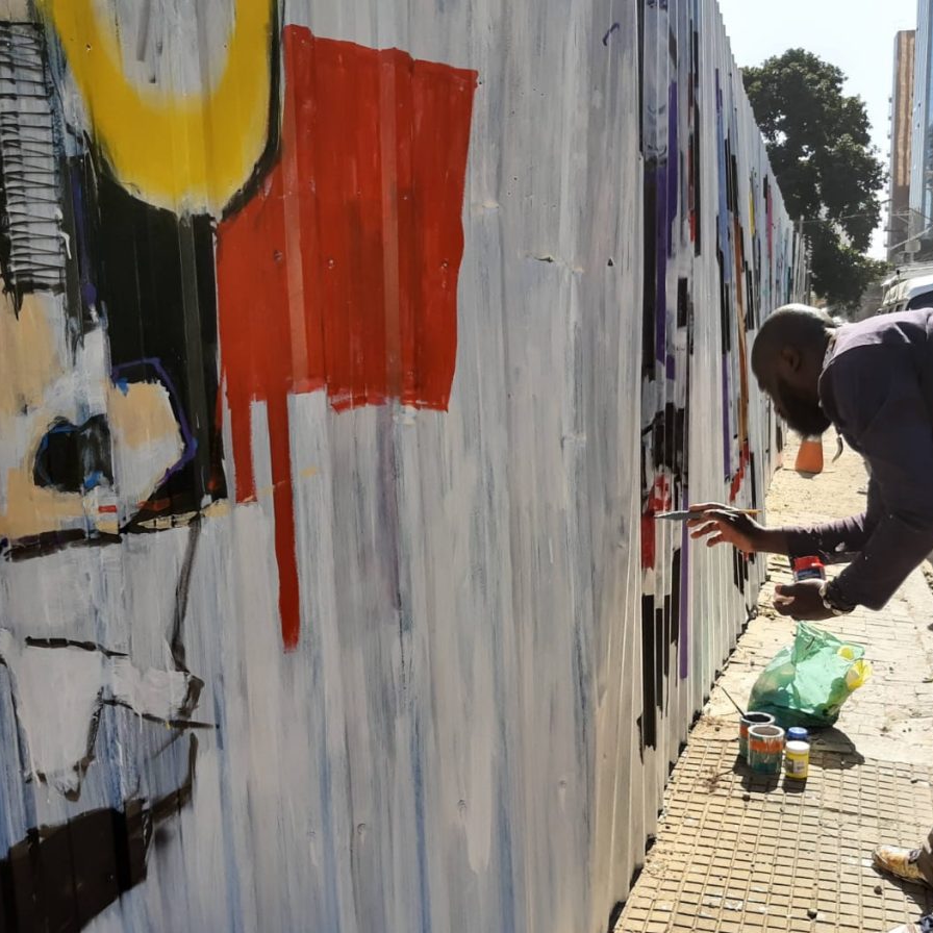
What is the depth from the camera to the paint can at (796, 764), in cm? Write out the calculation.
Edge pixels: (797, 740), (795, 783)
Actual span across the view ~ 15.5 cm
Span in pixels = sqrt((797 - 795)**2 + (783 - 740)**2) = 43 px
Focal length ~ 1020 px
Distance from the camera = focal length * actual span / span in pixels = 1020 * 15.5 / 43 = 367.7 cm
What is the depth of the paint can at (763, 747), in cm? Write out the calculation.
Edge pixels: (766, 724), (766, 776)
Actual span across the view ~ 19.1 cm
Span in pixels = 776 - 724 = 52 px
Distance from the camera = focal length * actual span / span in pixels = 1020 * 19.1 / 52 = 374.7 cm
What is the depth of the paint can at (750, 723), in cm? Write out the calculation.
Edge pixels: (771, 714), (740, 757)
Actual span across the view ~ 20.6 cm
Span in pixels = sqrt((771 - 740)**2 + (757 - 714)**2) = 53 px
Distance from the camera = focal length * actual span / span in pixels = 1020 * 20.6 / 53 = 396.5 cm
